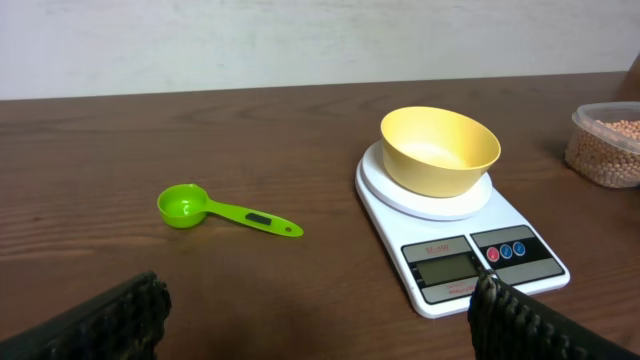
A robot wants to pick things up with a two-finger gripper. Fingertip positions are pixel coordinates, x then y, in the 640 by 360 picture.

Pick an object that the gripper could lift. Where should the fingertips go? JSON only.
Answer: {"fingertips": [[217, 237], [239, 203]]}

